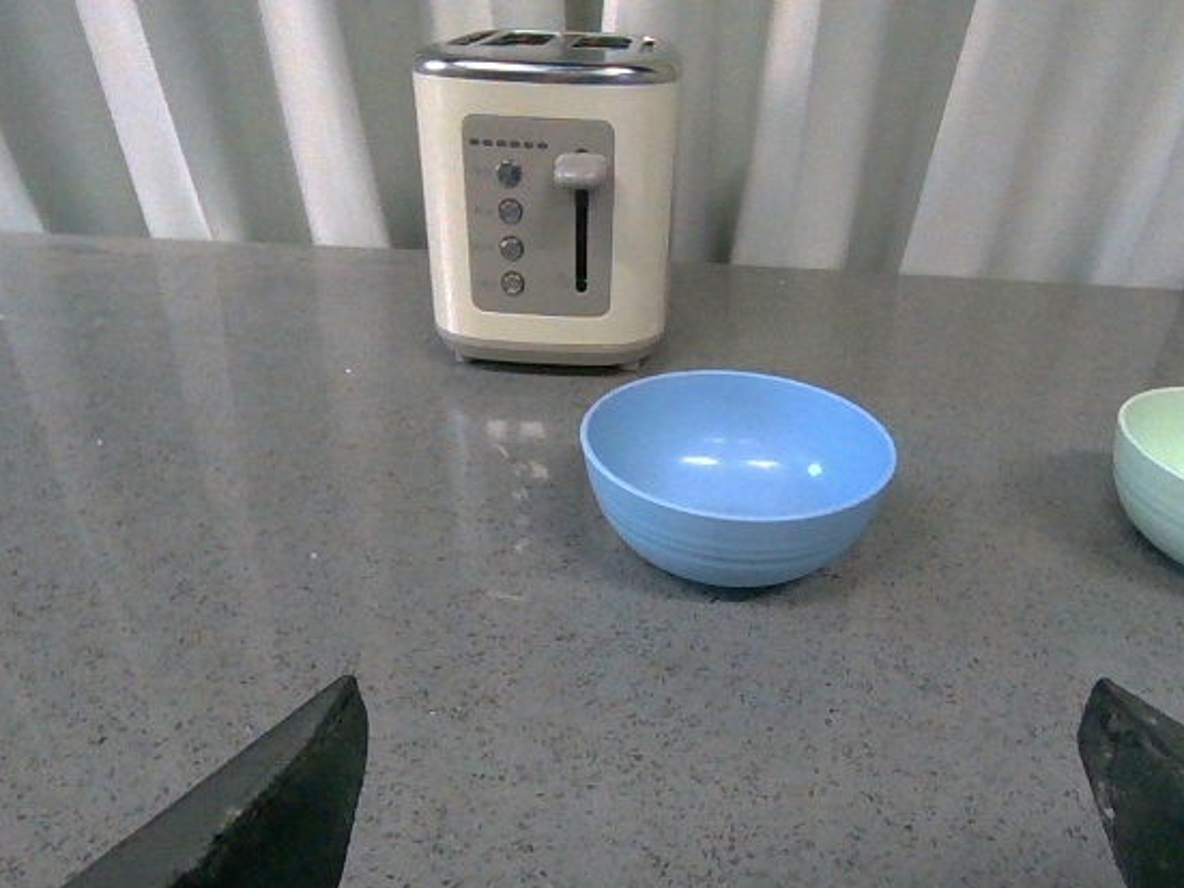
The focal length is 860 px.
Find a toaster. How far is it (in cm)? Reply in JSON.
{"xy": [542, 127], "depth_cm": 46.6}
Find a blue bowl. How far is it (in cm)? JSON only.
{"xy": [738, 478], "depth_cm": 43.5}
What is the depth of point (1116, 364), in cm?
62.1
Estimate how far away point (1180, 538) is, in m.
0.377
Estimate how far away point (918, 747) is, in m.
0.297
